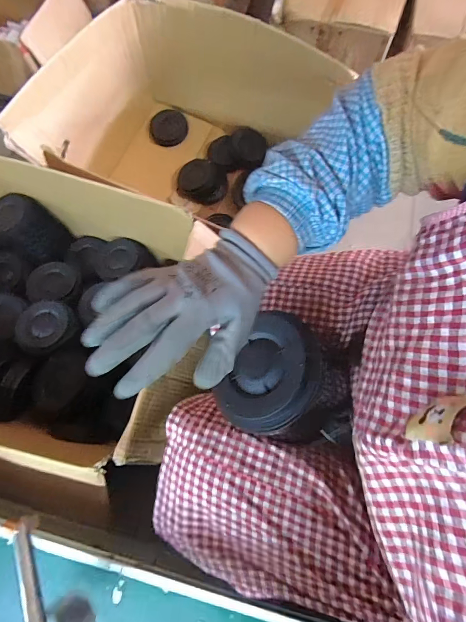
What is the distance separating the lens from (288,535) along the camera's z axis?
0.351 metres

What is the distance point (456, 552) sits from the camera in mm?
214

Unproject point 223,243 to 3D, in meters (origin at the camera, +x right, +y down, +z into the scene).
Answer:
(-0.009, -0.062, 0.292)

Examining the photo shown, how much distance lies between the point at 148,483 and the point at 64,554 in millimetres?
245

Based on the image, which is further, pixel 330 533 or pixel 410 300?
pixel 330 533

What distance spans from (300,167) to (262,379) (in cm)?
20.5

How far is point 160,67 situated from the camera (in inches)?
37.29

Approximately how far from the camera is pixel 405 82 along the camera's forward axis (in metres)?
0.259

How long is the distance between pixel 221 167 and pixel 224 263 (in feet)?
2.619

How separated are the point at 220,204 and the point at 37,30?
1050 mm

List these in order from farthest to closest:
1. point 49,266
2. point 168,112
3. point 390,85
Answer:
point 168,112 → point 49,266 → point 390,85

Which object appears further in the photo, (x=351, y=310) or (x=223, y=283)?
(x=351, y=310)

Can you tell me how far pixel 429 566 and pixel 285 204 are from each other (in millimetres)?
274

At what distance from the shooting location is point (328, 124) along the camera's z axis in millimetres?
291

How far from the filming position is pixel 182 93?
3.603 feet

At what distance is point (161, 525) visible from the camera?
1.282 ft

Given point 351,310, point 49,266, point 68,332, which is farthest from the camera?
point 49,266

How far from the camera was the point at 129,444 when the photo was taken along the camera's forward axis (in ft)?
1.670

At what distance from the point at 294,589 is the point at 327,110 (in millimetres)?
925

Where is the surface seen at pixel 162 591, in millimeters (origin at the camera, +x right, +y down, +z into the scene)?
(-88, 338, 426)

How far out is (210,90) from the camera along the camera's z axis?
3.671 feet

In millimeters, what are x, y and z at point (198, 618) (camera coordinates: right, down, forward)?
(-43, 363, 422)
